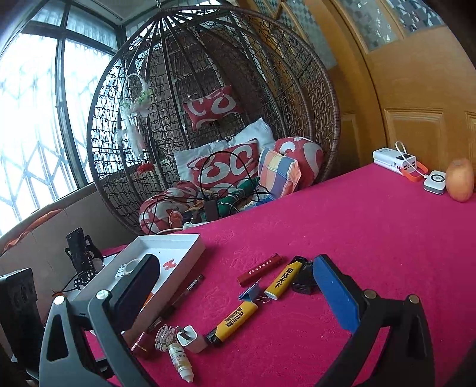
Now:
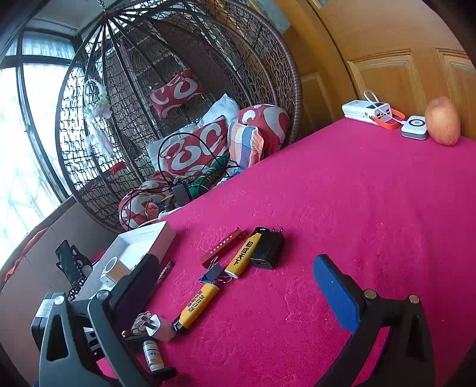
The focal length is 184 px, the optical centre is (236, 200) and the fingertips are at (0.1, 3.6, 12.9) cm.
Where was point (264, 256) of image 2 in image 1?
[305, 282]
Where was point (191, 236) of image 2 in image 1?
[222, 253]
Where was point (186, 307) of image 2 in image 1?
[223, 322]
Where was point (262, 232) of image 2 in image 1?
[302, 262]
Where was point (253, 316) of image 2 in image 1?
[292, 335]
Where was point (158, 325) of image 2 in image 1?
[194, 337]
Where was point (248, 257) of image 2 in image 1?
[288, 282]
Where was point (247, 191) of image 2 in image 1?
[282, 220]
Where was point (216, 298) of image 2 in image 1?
[254, 315]
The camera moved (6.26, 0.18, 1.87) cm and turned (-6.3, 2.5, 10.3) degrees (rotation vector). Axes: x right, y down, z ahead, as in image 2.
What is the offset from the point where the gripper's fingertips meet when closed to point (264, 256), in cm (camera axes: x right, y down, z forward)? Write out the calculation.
In image 1: (305, 282)
Lens distortion: too large to triangulate
Depth by eye ≈ 19.6 cm
Right of the camera ≈ 3.2 cm
Down from the camera ≈ 6.1 cm
From the fingertips = (right, down, depth) − fingertips = (3.2, 6.1, 19.6) − (0.1, 3.6, 12.9) = (3.1, 2.5, 6.7) cm
If I closed now, would that point be between the fingertips? no
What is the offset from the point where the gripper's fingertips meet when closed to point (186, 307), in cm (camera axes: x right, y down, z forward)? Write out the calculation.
In image 1: (223, 322)
Lens distortion: too large to triangulate
Depth by eye ≈ 19.3 cm
Right of the camera ≈ -6.2 cm
Down from the camera ≈ 13.2 cm
From the fingertips = (right, down, depth) − fingertips = (-6.2, 13.2, 19.3) − (0.1, 3.6, 12.9) = (-6.3, 9.6, 6.4) cm
If I closed now, would that point be between the fingertips? no
